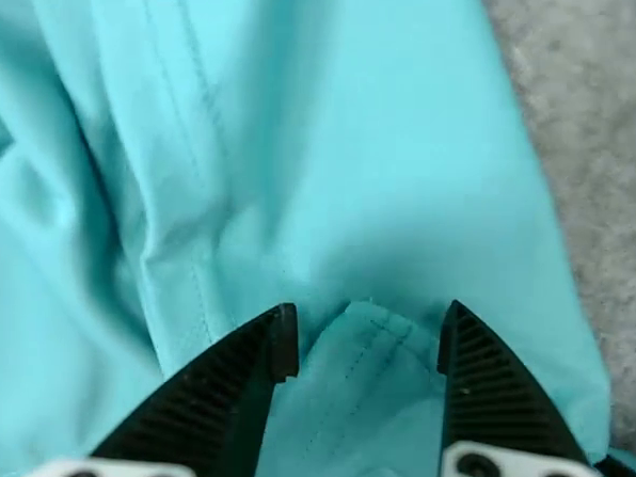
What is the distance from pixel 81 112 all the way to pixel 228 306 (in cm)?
6.4

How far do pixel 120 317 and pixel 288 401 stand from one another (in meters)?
0.06

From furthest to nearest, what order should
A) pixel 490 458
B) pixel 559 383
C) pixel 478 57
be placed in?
pixel 559 383
pixel 478 57
pixel 490 458

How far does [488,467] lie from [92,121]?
4.64 inches

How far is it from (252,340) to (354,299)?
3.3cm

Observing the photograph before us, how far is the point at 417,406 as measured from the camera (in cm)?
14.0

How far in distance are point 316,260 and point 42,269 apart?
78 millimetres

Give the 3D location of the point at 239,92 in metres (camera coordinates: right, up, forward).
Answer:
(-0.019, 0.035, 0.115)

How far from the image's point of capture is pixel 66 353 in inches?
5.89

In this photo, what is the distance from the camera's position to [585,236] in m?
0.15

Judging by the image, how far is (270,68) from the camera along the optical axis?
11.5cm

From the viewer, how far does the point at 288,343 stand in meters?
0.12

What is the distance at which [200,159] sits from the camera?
12.0 centimetres

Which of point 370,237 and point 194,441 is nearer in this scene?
point 194,441

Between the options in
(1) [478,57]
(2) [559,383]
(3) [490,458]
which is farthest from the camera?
(2) [559,383]

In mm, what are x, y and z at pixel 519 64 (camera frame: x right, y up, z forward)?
(53, 46, 129)

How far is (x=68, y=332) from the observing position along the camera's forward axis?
0.483ft

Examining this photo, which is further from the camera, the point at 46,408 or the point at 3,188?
the point at 46,408

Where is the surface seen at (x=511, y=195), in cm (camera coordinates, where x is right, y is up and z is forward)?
(4.8, 1.1, 12.1)

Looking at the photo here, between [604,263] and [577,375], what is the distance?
38mm

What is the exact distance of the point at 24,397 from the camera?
156 millimetres

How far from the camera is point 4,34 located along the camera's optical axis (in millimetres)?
117

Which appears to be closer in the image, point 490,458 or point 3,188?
point 490,458
